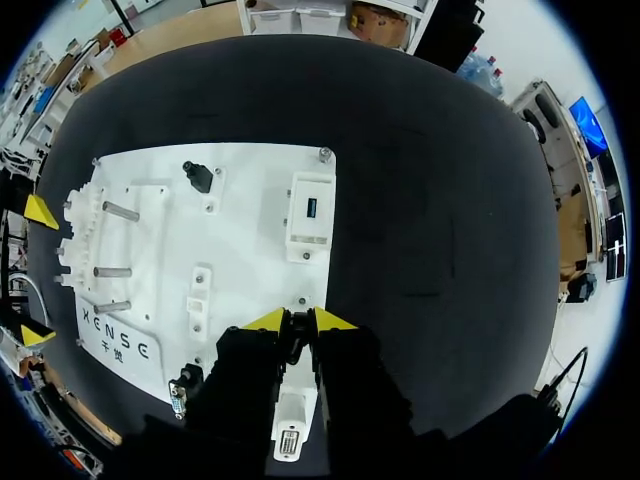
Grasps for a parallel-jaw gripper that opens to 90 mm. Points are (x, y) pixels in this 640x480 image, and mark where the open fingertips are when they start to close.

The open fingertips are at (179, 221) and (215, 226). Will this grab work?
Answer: No

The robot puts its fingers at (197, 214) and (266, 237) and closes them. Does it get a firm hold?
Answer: No

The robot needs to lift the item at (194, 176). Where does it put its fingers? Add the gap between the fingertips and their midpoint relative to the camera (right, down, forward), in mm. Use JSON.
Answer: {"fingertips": [[180, 175], [237, 193]], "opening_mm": 55, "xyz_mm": [-75, -38, 140]}

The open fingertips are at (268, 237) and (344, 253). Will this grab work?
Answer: Yes

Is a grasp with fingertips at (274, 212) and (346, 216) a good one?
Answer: Yes

